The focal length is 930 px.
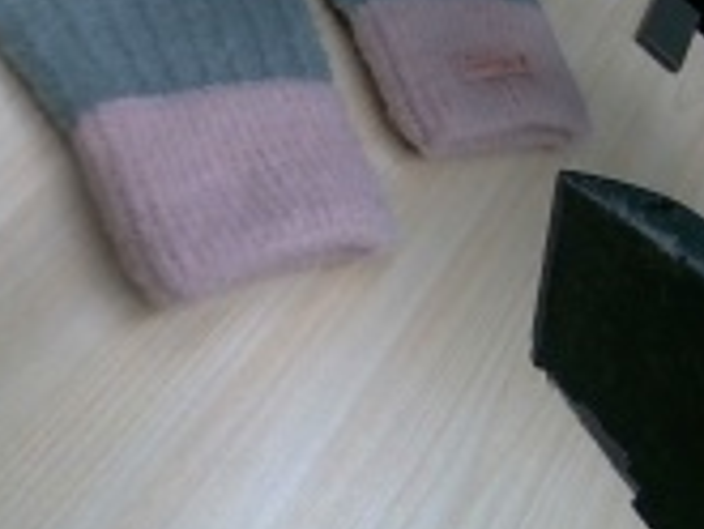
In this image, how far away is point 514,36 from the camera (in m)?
0.311

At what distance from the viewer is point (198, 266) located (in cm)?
20.9

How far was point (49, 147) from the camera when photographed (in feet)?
0.728

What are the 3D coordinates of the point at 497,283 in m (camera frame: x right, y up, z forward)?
(0.041, -0.005, 0.288)

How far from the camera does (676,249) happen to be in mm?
89

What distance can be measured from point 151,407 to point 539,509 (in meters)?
0.111

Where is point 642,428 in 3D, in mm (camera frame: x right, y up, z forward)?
(26, -15, 95)

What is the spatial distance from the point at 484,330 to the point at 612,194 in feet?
0.591

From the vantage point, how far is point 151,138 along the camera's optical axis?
0.218 m

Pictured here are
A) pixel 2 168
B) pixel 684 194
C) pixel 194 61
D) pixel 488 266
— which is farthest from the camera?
pixel 684 194

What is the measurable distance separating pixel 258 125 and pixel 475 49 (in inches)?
3.60

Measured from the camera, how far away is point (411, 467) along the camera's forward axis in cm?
24.6

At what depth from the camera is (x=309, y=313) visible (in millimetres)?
247

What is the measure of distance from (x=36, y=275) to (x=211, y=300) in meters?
0.045

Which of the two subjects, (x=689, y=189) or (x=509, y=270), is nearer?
(x=509, y=270)

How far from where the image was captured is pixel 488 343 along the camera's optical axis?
277 mm

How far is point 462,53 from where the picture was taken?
295 mm

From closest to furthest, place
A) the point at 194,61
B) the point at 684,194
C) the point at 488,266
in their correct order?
the point at 194,61, the point at 488,266, the point at 684,194

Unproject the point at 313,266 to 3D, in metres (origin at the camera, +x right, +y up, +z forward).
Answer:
(-0.011, 0.000, 0.252)

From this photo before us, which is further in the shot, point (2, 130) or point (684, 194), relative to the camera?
point (684, 194)

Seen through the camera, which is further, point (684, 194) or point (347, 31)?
point (684, 194)

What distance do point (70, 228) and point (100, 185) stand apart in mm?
14

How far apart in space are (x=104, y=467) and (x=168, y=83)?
0.097 metres
